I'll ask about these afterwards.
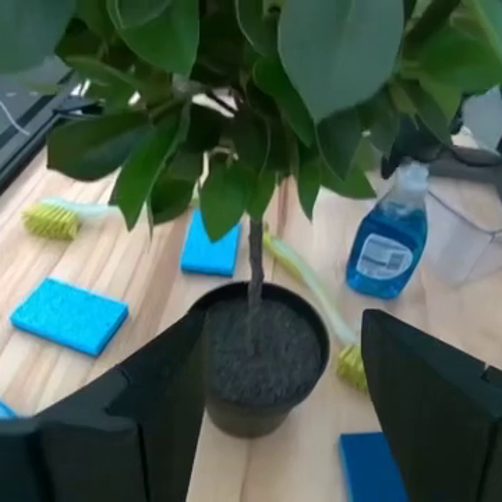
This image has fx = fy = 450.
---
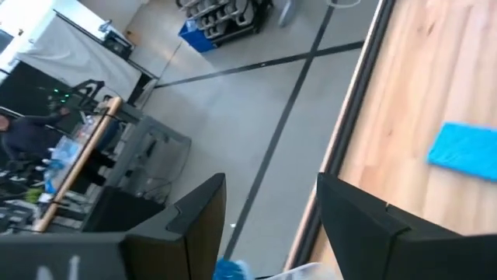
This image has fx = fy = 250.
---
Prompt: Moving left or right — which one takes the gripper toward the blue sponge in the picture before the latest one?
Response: left

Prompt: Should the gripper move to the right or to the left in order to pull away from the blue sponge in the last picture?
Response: left

